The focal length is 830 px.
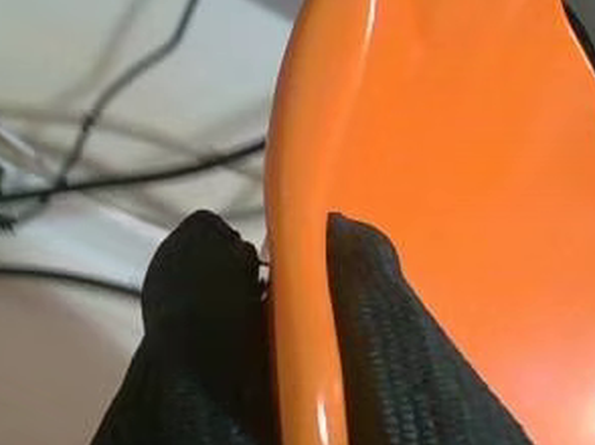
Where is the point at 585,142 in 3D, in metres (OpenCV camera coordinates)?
(0.062, -0.017, 0.184)

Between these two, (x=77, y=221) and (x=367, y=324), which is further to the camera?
(x=77, y=221)

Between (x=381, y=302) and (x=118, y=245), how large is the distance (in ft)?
1.31

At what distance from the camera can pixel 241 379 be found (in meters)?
0.07

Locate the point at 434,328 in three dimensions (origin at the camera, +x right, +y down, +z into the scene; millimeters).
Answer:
(11, 9, 71)

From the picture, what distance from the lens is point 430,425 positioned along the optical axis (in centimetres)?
6.2

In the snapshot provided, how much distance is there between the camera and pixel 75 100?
44.3cm

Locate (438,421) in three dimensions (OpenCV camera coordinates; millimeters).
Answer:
(10, 15, 63)

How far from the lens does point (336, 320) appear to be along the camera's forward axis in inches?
2.79

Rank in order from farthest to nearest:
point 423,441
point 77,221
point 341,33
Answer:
point 77,221, point 341,33, point 423,441

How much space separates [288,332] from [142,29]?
392 mm

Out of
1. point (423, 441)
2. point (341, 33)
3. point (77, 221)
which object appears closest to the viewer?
point (423, 441)

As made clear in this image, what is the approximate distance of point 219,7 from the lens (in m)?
0.43

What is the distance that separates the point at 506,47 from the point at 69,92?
0.33m

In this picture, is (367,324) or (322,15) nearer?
(367,324)

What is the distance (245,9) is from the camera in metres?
0.43

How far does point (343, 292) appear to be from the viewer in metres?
0.07

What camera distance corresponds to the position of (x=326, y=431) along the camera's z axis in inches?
2.51

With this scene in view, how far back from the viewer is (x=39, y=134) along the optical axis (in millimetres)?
443

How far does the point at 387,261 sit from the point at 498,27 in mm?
97

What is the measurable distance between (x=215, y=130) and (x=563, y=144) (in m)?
0.30
